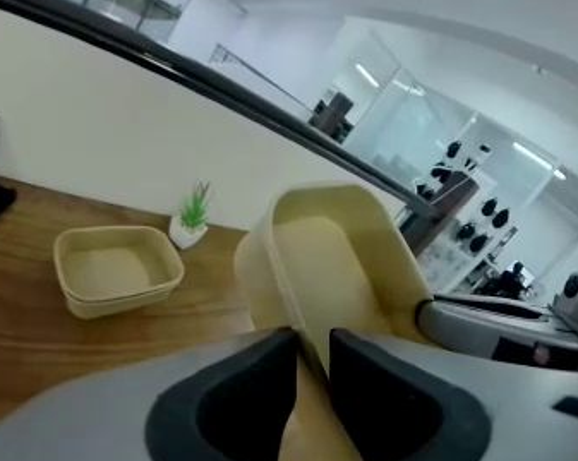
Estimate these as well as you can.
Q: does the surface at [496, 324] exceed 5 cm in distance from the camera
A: Yes.
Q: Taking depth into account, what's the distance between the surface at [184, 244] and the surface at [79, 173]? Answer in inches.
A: Roughly 9 in.
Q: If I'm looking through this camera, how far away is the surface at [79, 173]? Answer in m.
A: Roughly 0.39 m.
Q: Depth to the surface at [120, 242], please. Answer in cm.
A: Roughly 37 cm.
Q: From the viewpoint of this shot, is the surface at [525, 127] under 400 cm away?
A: Yes.
